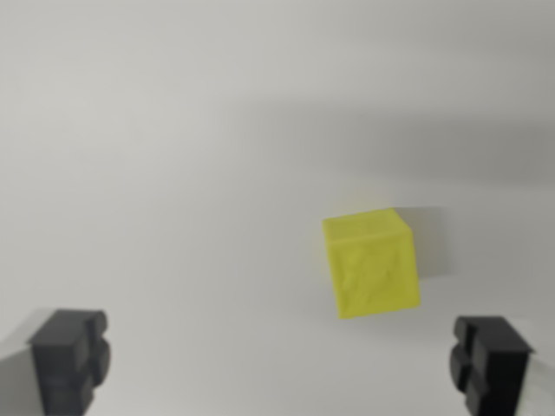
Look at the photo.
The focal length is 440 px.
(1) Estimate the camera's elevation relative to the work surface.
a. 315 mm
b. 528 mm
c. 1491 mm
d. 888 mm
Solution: a
